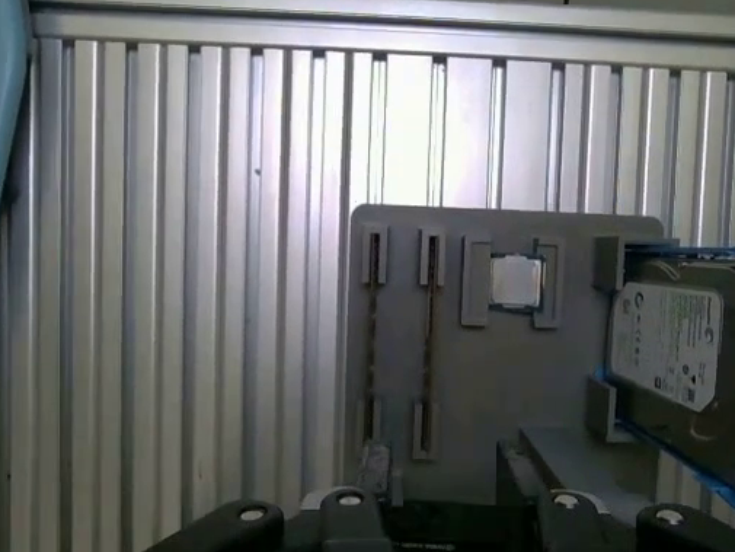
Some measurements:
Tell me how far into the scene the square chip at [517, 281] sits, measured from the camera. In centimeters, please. Roughly 36.2 cm from the viewpoint.
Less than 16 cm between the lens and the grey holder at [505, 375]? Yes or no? no
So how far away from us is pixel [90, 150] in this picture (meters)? The depth is 0.380 m.
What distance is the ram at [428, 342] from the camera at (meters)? Somewhere near 0.370 m.
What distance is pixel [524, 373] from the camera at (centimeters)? Close to 37.2 cm.
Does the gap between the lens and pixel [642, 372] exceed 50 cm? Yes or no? no
